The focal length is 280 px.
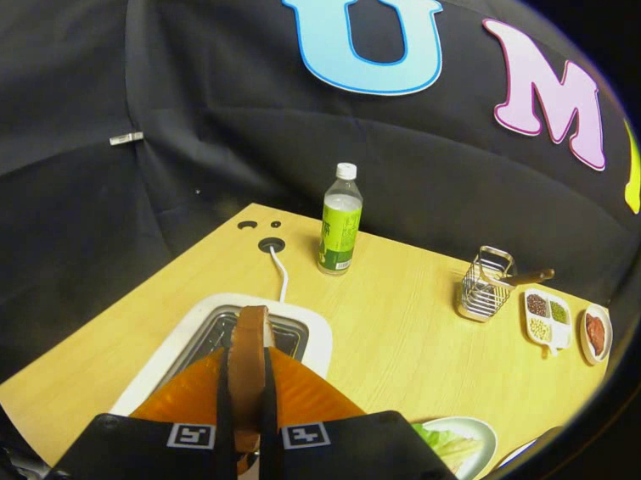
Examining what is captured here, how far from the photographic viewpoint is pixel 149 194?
0.677 metres

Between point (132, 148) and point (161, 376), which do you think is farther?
point (132, 148)

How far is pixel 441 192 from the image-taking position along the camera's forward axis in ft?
1.793

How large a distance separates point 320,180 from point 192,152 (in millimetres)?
360

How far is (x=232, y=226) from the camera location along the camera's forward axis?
2.068 ft

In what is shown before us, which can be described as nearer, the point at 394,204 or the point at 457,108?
the point at 457,108

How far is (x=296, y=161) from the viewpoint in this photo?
0.622 m

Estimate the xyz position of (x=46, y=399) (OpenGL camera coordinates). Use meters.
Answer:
(-0.350, -0.264, -0.169)

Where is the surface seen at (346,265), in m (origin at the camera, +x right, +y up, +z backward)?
(0.048, -0.051, -0.488)

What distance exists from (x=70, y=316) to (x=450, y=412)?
34.44 inches

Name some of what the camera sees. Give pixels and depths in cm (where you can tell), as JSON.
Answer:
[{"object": "green-labelled bottle", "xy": [340, 220], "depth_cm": 43.4}, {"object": "small dish", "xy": [595, 334]}, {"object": "white toaster", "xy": [313, 331], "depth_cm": 19.2}, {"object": "white cable", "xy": [283, 271]}, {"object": "wooden table", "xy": [404, 341], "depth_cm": 36.7}, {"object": "wire basket", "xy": [486, 286]}]

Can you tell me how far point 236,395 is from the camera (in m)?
0.089

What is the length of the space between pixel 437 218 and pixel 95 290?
35.22 inches

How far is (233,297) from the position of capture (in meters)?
0.221

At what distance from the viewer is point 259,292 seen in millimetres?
446

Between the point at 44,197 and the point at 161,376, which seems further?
the point at 44,197

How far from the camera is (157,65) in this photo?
51.5 centimetres

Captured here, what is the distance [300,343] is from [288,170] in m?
0.539
